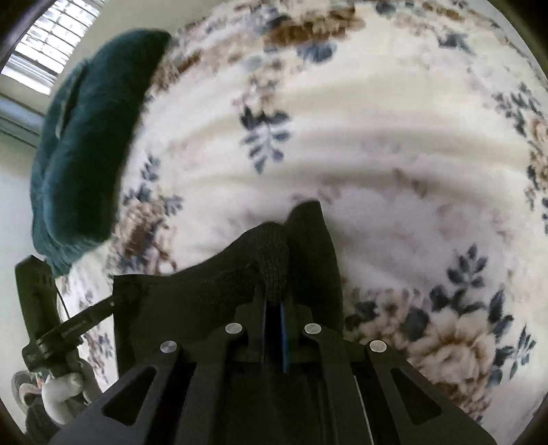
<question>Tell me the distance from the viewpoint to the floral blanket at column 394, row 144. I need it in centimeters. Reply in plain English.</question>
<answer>13.5 cm or so.</answer>
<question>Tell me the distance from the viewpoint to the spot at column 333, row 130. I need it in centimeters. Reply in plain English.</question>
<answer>15.8 cm or so.</answer>
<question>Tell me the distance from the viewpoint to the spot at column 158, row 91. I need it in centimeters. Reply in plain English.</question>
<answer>29.4 cm or so.</answer>
